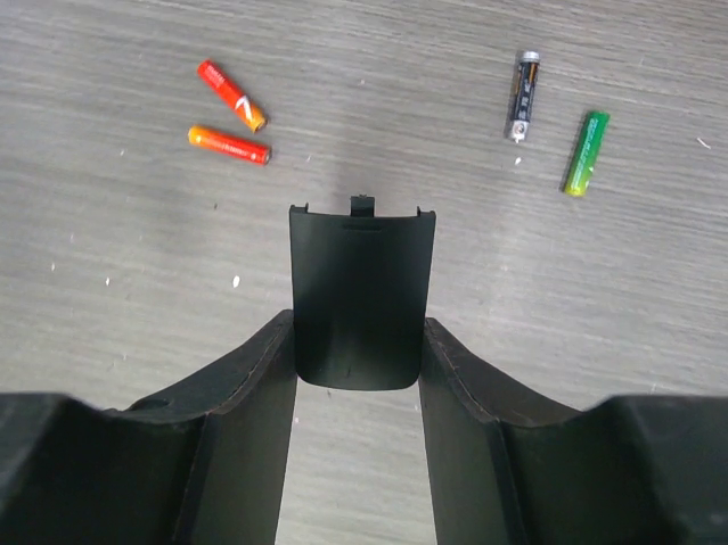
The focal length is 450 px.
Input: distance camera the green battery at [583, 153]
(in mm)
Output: About 226 mm.
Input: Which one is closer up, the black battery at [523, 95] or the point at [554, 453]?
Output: The point at [554, 453].
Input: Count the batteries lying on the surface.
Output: There are four batteries lying on the surface.
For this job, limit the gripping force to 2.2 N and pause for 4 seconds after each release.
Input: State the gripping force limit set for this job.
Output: The gripping force limit is 2.2 N.
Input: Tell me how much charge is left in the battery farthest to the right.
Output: I can't tell how much charge is left in that battery from the photo.
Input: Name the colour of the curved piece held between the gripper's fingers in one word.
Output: Black
